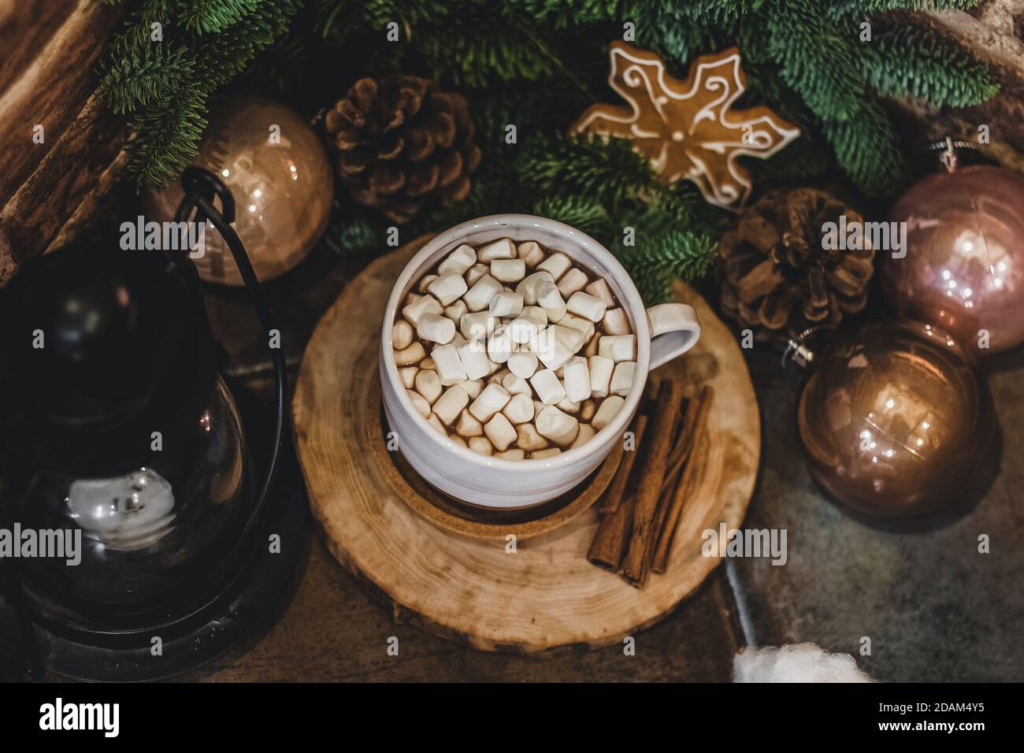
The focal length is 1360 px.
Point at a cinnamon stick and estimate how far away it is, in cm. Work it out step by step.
Pixel: (651, 481)
Edges: (631, 584), (669, 379)
Size in the image = √((669 - 631)² + (584 - 379)²) = 208 px
Physical size ≈ 8.4 cm
Depth = focal length · physical size / size in the image = 1360 · 8.4 / 208 = 54.9 cm
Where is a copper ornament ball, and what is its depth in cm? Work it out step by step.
Pixel: (895, 418)
Edges: (840, 500), (951, 336)
Size in the image = √((951 - 840)² + (500 - 336)²) = 198 px
Physical size ≈ 7.8 cm
Depth = focal length · physical size / size in the image = 1360 · 7.8 / 198 = 53.6 cm
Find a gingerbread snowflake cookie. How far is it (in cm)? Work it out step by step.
Pixel: (688, 121)
Edges: (608, 82), (770, 156)
Size in the image = √((770 - 608)² + (156 - 82)²) = 178 px
Physical size ≈ 7.6 cm
Depth = focal length · physical size / size in the image = 1360 · 7.6 / 178 = 58.1 cm
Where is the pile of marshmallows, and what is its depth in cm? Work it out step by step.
Pixel: (514, 350)
Edges: (395, 320), (631, 381)
Size in the image = √((631 - 395)² + (381 - 320)²) = 244 px
Physical size ≈ 9.0 cm
Depth = focal length · physical size / size in the image = 1360 · 9.0 / 244 = 50.2 cm
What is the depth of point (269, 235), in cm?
54.8
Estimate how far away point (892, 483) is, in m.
0.54
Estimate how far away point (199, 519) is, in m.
0.52
